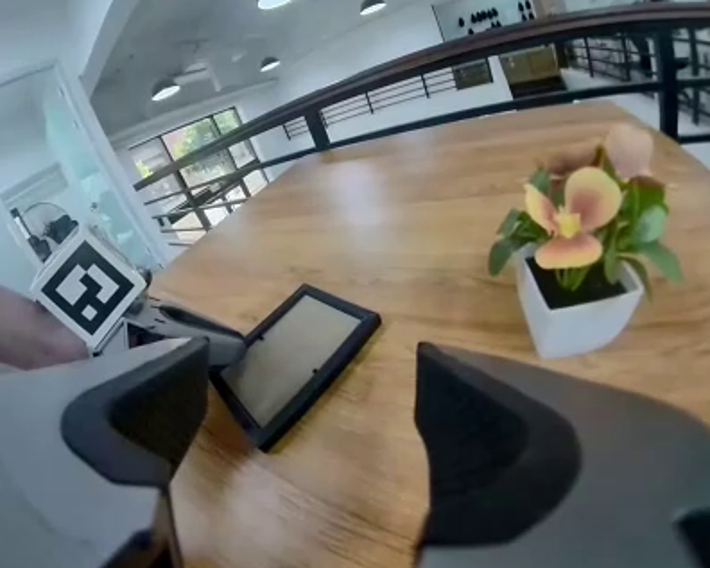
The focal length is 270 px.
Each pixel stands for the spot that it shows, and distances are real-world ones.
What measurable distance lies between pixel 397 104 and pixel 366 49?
4.414ft

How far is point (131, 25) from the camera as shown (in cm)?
175.8

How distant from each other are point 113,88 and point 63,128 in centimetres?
222.3

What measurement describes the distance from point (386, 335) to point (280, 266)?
214 millimetres

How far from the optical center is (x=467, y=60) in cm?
62.8

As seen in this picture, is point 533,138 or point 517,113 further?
point 517,113

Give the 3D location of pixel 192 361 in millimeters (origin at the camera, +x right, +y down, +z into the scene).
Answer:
(-49, 26, 76)

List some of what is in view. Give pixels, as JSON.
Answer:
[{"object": "pot", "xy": [583, 325]}]

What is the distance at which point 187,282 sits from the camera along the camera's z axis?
448mm

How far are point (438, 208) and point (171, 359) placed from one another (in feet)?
1.273

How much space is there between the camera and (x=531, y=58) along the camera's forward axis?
3531 mm

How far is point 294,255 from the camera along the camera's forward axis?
1.351 ft

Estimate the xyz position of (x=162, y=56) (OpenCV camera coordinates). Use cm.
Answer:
(-316.8, -368.9, 273.1)

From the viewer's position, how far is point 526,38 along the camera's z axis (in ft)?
1.686

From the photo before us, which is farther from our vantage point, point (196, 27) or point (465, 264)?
point (196, 27)

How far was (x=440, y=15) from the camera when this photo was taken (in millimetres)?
3719

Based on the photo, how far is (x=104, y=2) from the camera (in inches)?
24.49

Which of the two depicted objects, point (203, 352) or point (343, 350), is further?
point (343, 350)
